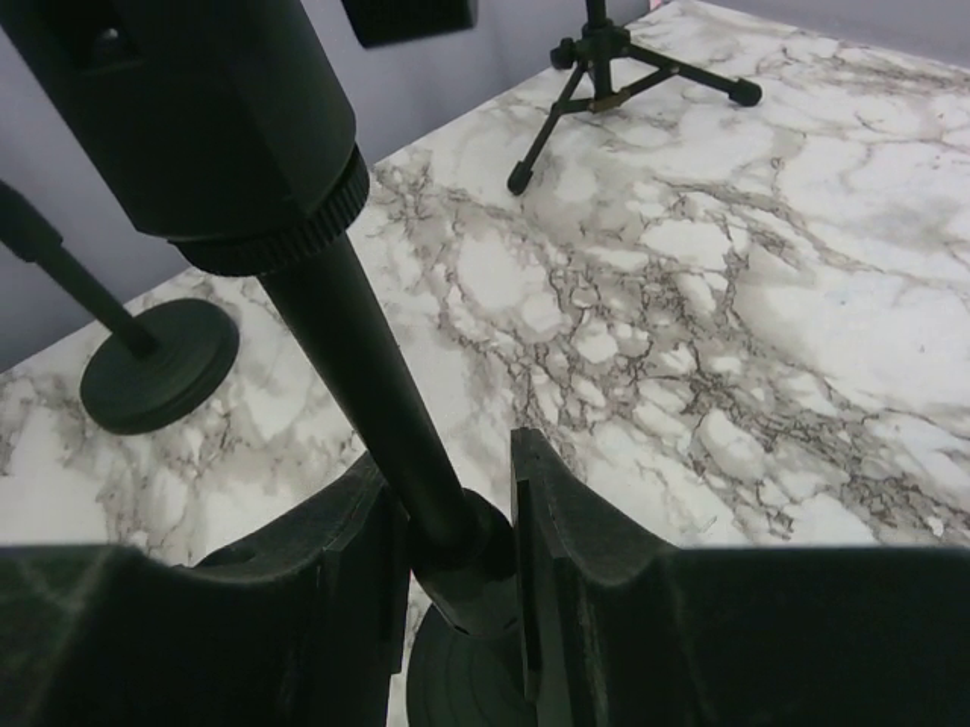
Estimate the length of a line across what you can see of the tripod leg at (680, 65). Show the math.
Actual size ≈ 10.4 cm
Endpoints: (630, 44), (760, 99)
Apparent size = √((760 − 630)² + (99 − 44)²) = 141 px
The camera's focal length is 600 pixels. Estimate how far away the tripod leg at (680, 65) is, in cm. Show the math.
Depth = focal length × actual size / apparent size = 600 × 10.4 / 141 = 44.3 cm
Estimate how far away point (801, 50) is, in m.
0.476
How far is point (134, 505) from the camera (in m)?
0.342
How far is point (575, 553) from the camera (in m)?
0.073
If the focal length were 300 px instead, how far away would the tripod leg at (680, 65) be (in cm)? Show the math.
Depth = focal length × actual size / apparent size = 300 × 10.4 / 141 = 22.1 cm
